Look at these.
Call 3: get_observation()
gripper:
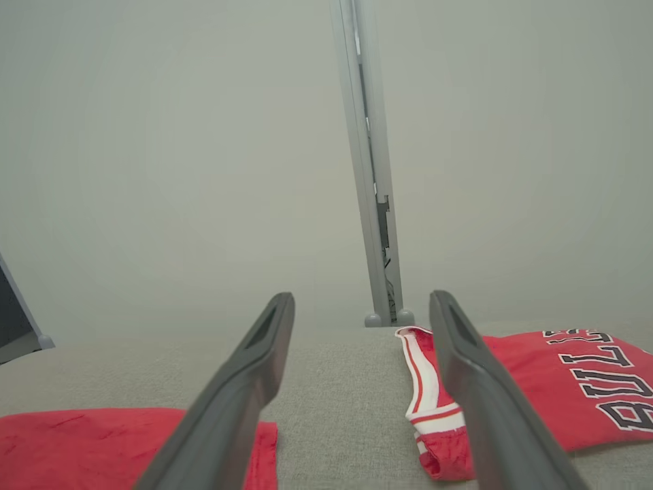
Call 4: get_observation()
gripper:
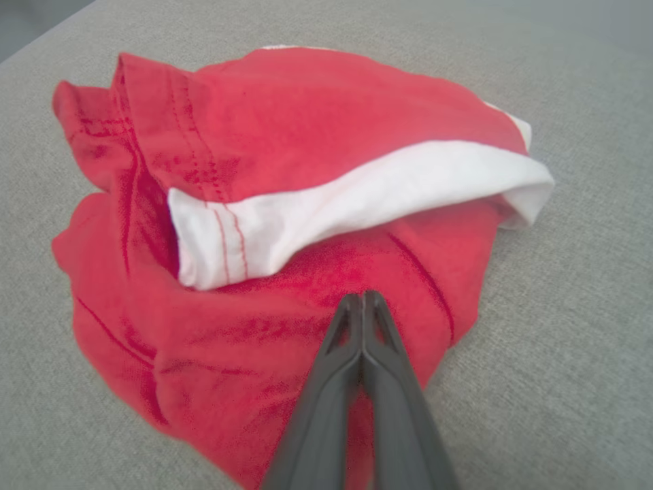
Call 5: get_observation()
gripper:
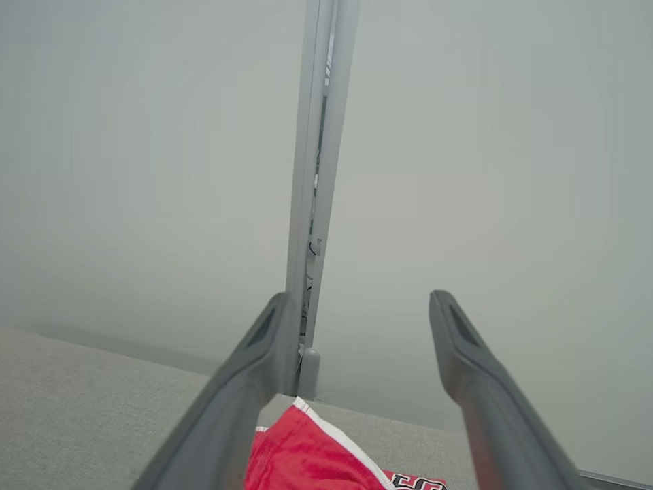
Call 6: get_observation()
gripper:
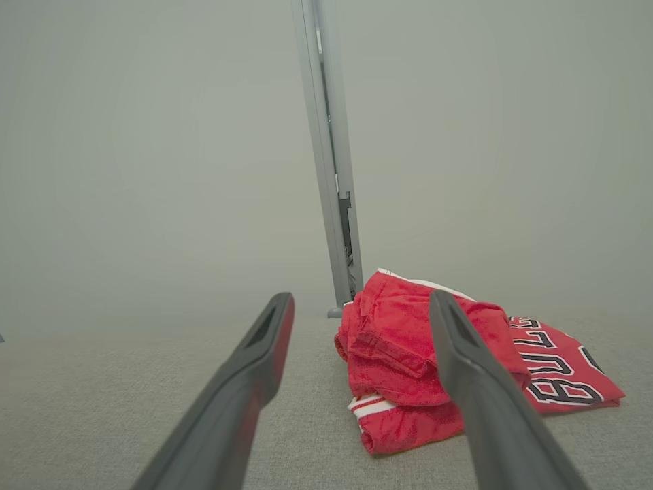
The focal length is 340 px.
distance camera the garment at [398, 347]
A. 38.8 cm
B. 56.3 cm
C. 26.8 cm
C.
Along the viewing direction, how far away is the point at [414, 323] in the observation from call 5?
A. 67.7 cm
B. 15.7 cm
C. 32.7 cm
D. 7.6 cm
A.
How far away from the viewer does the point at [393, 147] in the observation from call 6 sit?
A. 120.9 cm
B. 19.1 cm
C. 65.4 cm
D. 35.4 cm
C.
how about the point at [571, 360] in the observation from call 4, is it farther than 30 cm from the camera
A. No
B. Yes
A.
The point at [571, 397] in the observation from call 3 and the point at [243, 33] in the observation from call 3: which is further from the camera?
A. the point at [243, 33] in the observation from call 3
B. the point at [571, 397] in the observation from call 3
A.
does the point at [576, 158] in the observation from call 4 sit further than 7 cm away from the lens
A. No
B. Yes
B.
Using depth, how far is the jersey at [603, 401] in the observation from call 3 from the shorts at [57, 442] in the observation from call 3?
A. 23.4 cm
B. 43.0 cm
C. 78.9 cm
B.
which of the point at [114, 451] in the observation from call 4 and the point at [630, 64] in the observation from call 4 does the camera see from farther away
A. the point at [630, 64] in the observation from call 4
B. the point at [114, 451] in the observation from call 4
A.
